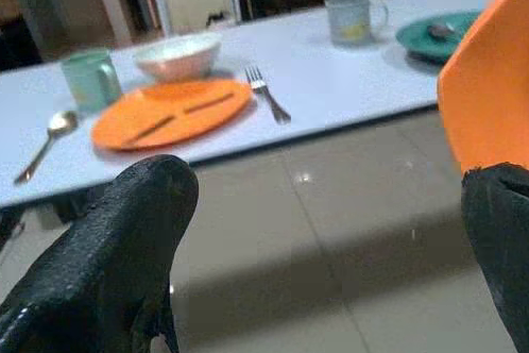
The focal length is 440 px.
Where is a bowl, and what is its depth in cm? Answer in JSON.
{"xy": [181, 59], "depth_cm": 66.6}
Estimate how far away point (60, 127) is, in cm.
61.5
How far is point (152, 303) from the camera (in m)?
0.074
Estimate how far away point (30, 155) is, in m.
0.581
